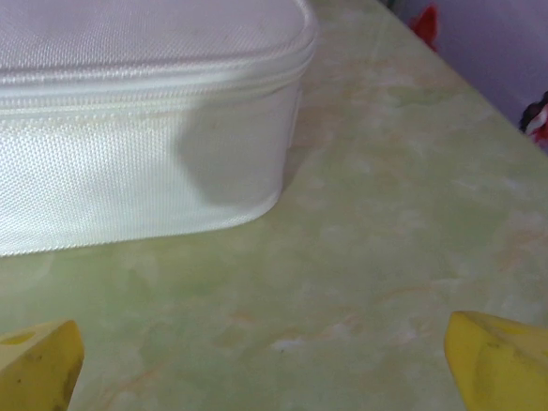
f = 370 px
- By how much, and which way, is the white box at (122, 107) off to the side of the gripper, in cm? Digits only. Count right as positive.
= -4.8
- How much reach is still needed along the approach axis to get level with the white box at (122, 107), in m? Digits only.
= 0.057
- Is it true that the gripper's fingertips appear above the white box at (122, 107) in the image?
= no
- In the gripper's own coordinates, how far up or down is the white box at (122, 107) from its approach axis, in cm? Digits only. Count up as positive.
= 4.6
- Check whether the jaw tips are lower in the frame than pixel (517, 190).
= yes
